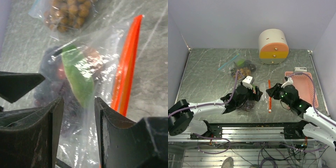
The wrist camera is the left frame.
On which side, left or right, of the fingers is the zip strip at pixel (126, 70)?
right
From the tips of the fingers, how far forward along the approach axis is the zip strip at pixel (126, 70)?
47 millimeters
